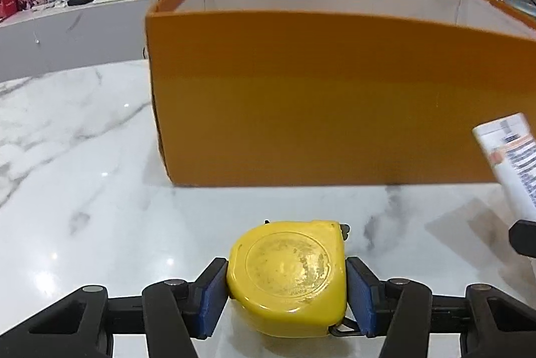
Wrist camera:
<question>If the image is read out row by row starting from the top, is the yellow tape measure reached before the tube?</question>
<answer>no</answer>
<question>If the yellow tape measure drifted to the left in the image and the tube didn't move, would the two get closer horizontally?</question>
<answer>no</answer>
<question>Moving the tube only sideways to close the gap with the yellow tape measure, does it go left or right?</question>
<answer>left</answer>
